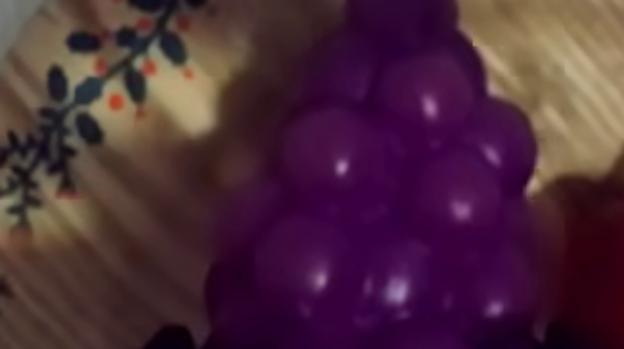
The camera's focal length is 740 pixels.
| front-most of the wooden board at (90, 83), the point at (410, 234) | point at (410, 234) |
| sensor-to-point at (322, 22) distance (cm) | 16.7 |
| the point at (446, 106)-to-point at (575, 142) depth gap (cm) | 6.4 |
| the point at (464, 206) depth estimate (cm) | 11.3 |
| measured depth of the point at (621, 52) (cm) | 17.8 |
